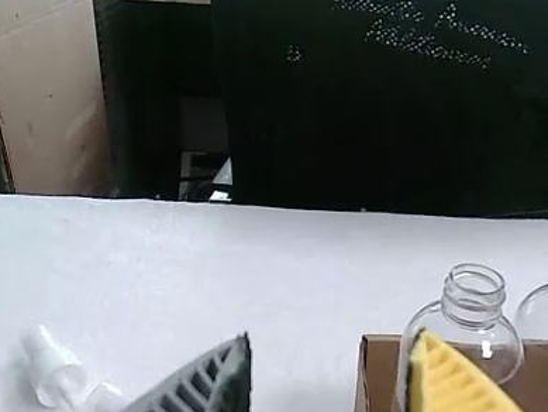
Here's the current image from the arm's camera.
How far does the camera sit from the black chair at (413, 85)?
68.4 cm

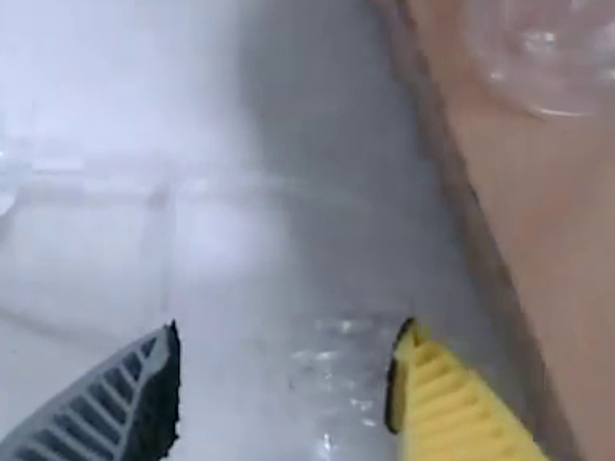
How far does the camera sit from the cardboard box at (591, 269)?
15.5 cm

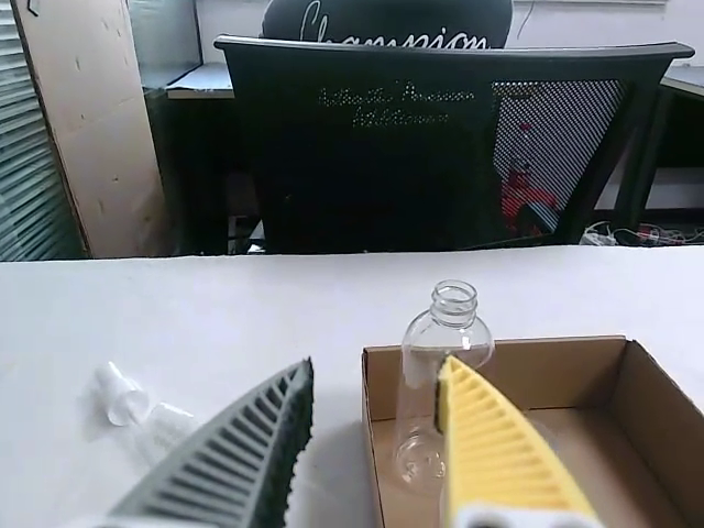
How far does the camera sit from the bottle at (444, 334)?
23.9 cm

